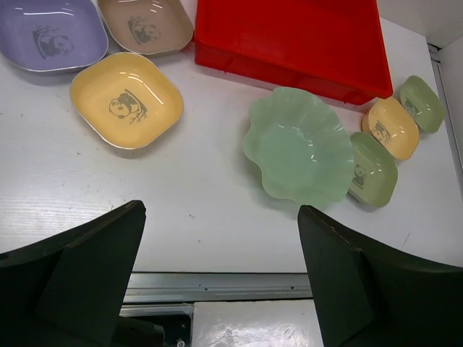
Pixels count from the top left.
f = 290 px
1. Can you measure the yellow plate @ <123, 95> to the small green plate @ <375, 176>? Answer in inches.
About 20.9 in.
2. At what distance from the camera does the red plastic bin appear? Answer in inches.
About 26.1 in.
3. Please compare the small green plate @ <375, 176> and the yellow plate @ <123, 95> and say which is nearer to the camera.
The yellow plate.
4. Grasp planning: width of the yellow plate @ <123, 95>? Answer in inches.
About 5.5 in.
